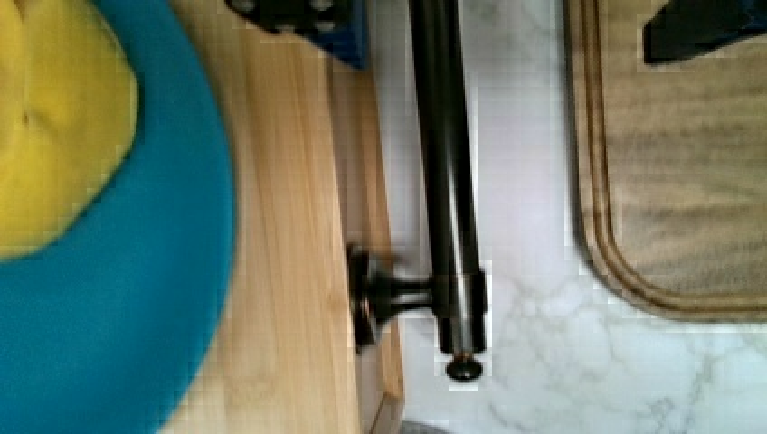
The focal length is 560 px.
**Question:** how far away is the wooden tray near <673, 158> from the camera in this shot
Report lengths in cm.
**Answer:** 29.5 centimetres

